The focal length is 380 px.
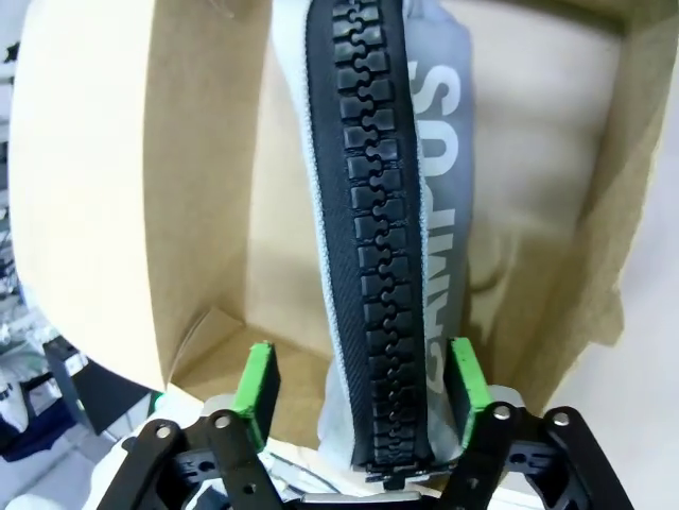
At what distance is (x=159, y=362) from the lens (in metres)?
0.191

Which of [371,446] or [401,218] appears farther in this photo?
[371,446]

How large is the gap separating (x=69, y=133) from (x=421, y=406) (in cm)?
21.0

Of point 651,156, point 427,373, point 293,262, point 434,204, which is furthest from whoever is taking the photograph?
point 293,262

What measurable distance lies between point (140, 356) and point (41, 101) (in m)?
0.168

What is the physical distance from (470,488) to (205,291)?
0.595 ft

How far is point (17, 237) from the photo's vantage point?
23.1 cm

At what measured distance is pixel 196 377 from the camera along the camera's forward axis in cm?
20.7

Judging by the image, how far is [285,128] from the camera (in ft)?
0.675

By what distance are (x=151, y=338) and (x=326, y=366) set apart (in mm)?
112

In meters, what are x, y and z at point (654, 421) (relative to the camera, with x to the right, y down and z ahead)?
(0.209, 0.106, 0.180)

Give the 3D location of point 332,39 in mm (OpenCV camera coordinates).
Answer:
(-2, -57, 89)

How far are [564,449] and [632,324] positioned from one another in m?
0.143

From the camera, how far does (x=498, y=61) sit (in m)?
0.154

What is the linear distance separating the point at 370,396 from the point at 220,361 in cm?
13.9

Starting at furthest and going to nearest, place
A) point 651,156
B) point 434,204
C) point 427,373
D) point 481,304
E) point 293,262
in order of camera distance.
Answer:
point 293,262 > point 481,304 > point 434,204 > point 427,373 > point 651,156

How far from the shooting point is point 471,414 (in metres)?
0.098

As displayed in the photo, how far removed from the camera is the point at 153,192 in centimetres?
15.7

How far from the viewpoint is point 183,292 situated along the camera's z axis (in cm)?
19.6

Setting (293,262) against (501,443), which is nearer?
(501,443)

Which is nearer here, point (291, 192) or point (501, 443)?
point (501, 443)

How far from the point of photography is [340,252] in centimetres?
10.7

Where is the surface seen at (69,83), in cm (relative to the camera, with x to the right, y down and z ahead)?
(-14.1, -9.3, 15.1)
